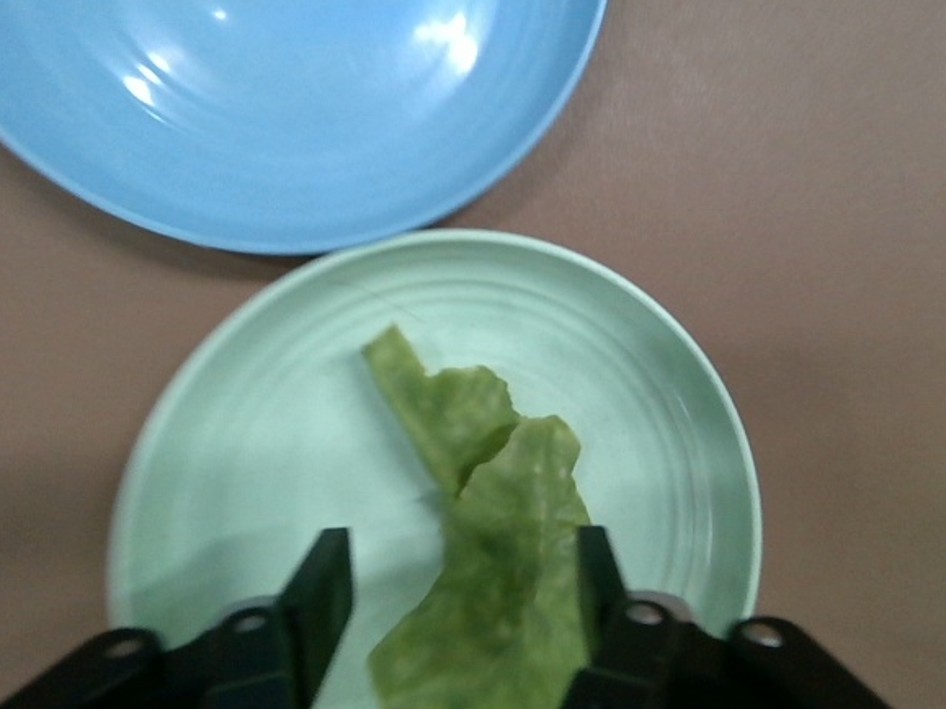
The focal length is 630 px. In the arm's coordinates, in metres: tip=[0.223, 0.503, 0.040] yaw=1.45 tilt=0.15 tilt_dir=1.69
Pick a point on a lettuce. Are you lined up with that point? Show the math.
Lettuce: pixel (490, 641)
Going straight down, the gripper lands at: (457, 512)
Offset right in the picture ≈ 0.008 m
Offset up in the picture ≈ -0.033 m
Picture right, in the arm's axes = (cos(yaw), sin(yaw)) = (cos(1.45), sin(1.45)) = (0.121, 0.993)
Picture up, in the arm's axes = (-sin(yaw), cos(yaw)) = (-0.993, 0.121)
Move = offset right × picture right + offset up × picture up = 0.008 × (0.121, 0.993) + (-0.033) × (-0.993, 0.121) = (0.034, 0.004) m
Target = tip + move = (0.223, 0.503) + (0.034, 0.004) = (0.257, 0.507) m
Distance to move = √(0.034² + 0.004²) = 0.034 m
Lined up (within 0.02 m)? 0.034 ≥ 0.02, so no
